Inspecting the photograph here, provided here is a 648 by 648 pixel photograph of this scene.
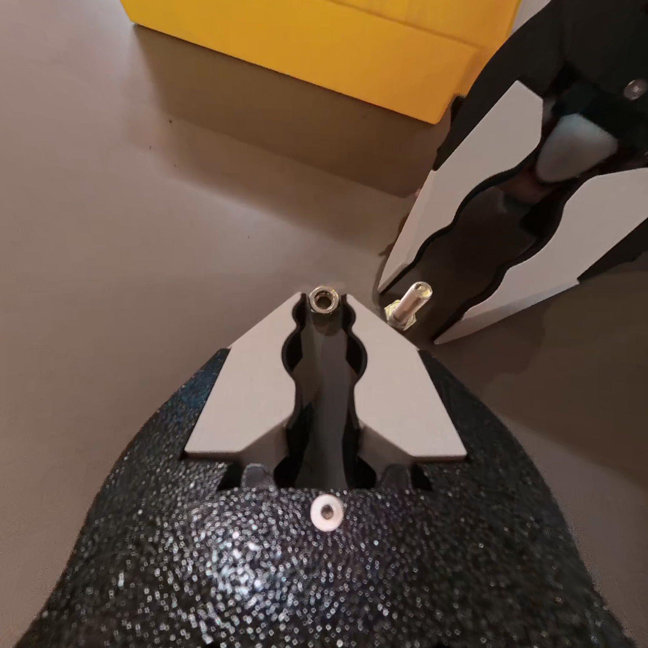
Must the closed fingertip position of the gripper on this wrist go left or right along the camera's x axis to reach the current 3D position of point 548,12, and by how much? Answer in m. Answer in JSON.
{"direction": "right", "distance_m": 0.083}

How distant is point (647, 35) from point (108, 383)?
0.830ft

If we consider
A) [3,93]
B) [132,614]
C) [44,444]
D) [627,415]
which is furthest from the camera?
[3,93]

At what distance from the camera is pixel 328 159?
0.632 ft

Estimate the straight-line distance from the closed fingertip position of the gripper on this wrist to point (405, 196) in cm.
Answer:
9.7

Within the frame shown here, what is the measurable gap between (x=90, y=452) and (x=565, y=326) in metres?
0.261

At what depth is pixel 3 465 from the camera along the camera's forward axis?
12.2 centimetres

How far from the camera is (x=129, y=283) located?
153mm

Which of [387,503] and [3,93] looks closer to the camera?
[387,503]

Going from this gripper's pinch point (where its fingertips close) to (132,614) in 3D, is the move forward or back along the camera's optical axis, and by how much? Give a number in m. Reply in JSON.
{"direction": "back", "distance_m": 0.113}

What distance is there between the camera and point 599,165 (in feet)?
0.395

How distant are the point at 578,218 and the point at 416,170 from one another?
114mm

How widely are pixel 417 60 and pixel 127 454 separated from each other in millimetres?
251

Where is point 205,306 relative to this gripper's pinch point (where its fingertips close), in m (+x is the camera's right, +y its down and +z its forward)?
(-0.067, 0.005, 0.000)

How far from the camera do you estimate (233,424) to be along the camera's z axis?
0.070 meters

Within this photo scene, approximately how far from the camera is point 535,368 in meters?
0.153

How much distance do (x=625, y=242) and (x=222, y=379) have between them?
0.518ft

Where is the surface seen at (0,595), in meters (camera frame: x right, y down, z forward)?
(-0.129, 0.108, 0.108)

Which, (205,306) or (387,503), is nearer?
(387,503)

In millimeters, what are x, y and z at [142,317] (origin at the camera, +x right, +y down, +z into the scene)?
(-98, -4, 148)

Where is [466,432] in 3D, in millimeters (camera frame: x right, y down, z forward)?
(36, 27, 68)

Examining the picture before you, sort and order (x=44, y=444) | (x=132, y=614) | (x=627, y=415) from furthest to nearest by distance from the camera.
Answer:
(x=627, y=415)
(x=44, y=444)
(x=132, y=614)

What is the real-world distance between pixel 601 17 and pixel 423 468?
159mm

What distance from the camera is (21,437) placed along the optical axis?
126 mm

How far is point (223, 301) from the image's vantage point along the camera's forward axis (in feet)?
0.505

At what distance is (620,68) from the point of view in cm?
9.4

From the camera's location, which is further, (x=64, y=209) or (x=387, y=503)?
(x=64, y=209)
